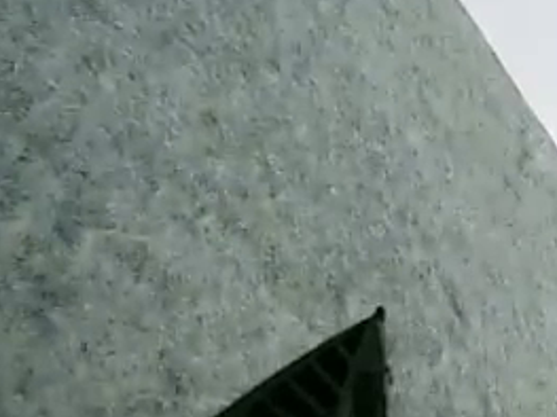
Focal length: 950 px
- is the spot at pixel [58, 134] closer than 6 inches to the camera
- no
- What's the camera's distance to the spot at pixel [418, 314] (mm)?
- about 323 millimetres
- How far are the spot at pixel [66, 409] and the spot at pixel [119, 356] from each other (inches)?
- about 0.8 inches
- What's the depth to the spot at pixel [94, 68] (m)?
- about 0.253 metres
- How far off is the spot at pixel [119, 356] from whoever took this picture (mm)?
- about 225 millimetres
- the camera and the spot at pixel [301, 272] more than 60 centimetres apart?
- no
